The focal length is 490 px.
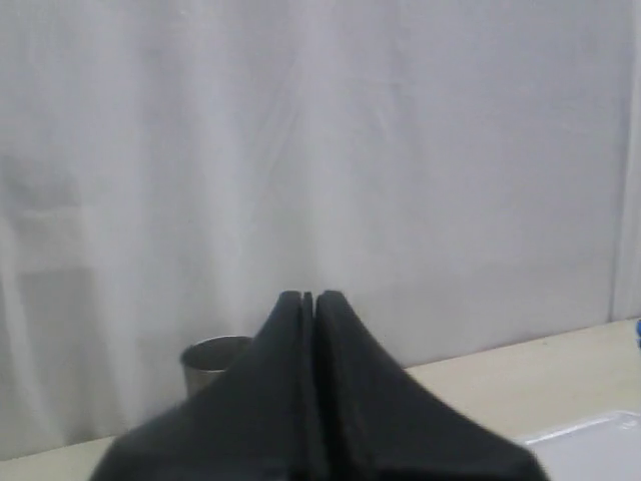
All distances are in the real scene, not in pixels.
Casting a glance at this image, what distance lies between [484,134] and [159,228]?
1.700ft

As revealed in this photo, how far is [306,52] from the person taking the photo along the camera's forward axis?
2.190 feet

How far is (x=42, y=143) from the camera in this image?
22.19 inches

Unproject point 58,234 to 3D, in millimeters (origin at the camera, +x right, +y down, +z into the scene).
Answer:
(-305, 20, 584)

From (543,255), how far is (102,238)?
0.708m

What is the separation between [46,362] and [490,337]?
2.186ft

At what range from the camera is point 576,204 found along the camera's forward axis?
0.886m

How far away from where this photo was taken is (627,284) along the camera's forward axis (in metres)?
0.938

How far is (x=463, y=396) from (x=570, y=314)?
1.145 ft

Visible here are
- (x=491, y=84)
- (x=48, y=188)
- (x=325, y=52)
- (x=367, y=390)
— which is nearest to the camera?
(x=367, y=390)

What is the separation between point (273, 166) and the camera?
67.7 centimetres

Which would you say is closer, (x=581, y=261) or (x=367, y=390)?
(x=367, y=390)

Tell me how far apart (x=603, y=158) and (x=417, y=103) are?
399 millimetres

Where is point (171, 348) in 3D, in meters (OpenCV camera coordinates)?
(-0.193, 0.171, 0.651)

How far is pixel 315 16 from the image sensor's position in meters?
0.662

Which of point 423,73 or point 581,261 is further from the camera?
point 581,261

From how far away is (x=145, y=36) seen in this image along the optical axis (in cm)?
58.8

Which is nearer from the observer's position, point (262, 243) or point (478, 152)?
point (262, 243)

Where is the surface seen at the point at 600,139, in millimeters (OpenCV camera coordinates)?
(501, -139, 886)

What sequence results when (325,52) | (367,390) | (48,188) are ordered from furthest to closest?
(325,52), (48,188), (367,390)

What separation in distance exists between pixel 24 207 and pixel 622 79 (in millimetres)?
958

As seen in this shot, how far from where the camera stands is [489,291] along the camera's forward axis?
83.4cm

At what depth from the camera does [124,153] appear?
0.599m
